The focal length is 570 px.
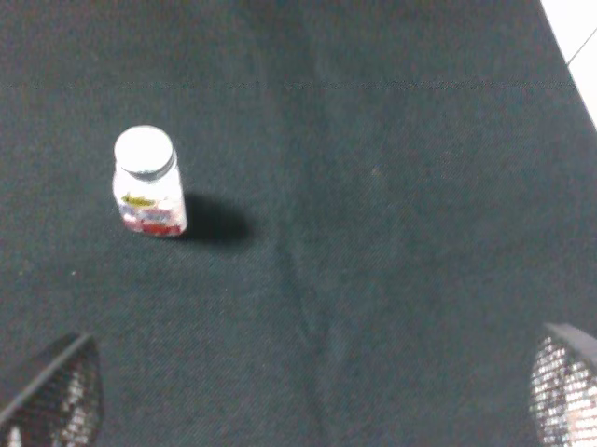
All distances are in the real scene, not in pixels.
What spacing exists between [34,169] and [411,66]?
1.001 ft

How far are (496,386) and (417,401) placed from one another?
0.179 feet

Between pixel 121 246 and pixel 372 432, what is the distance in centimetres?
20.0

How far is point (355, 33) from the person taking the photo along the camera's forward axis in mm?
488

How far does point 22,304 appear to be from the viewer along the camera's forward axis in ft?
1.16

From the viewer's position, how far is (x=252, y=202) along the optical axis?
1.328 ft

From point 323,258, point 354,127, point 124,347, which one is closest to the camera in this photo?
point 124,347

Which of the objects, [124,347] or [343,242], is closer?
[124,347]

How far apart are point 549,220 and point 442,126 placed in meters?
0.11

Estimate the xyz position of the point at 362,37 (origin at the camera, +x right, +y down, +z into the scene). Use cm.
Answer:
(5.3, -16.0, 48.7)

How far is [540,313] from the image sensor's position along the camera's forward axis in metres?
0.40

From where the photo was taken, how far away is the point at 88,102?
42.3cm

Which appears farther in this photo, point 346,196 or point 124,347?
point 346,196

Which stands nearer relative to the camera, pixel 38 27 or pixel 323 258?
pixel 323 258

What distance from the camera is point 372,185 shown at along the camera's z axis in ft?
1.39

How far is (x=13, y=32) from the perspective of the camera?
1.448 ft

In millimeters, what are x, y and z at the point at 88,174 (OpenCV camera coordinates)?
(-147, -35, 398)

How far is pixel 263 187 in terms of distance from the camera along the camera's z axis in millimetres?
411

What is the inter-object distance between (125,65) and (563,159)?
0.35 meters

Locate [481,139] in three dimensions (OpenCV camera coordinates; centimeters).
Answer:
(14.5, -6.8, 45.6)

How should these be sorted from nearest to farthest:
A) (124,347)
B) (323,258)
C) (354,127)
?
(124,347) < (323,258) < (354,127)

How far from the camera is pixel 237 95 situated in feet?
1.46

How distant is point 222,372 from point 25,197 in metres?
0.18
